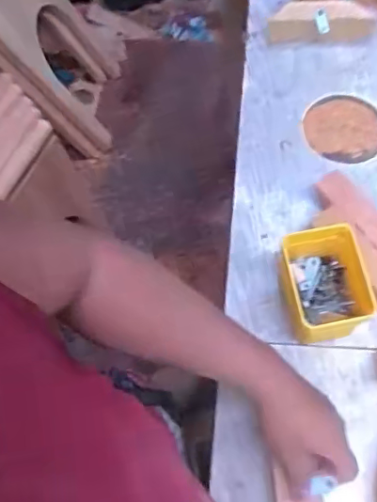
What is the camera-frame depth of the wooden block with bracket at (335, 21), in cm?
77.5
